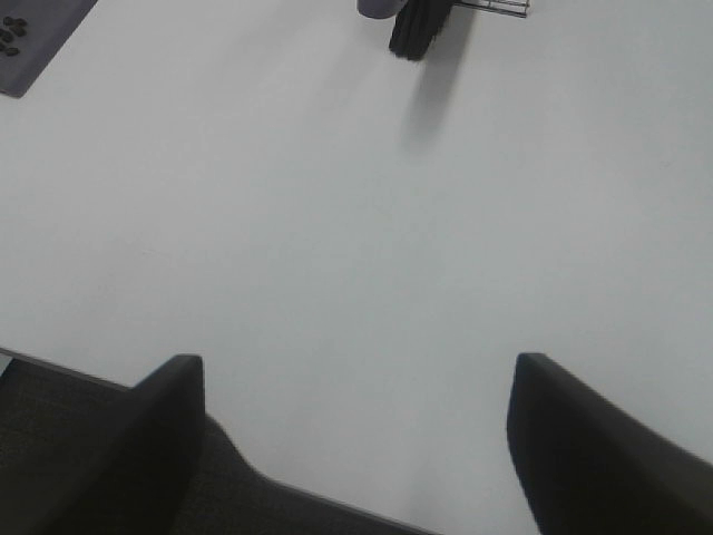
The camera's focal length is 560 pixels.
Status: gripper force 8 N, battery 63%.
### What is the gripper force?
8 N

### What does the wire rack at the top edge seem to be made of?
Metal, by the look of it

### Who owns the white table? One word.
Unknown

### Distance between pixel (438, 280) and pixel (187, 381) please
I need it in meters.
Approx. 0.300 m.

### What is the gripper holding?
Nothing

### What is the direct line distance between the spot at (28, 46) and the spot at (418, 27), in meters?
Approx. 0.351 m.

### Are the camera and the spot at (28, 46) separated by more than 0.9 m? True or false?
False.

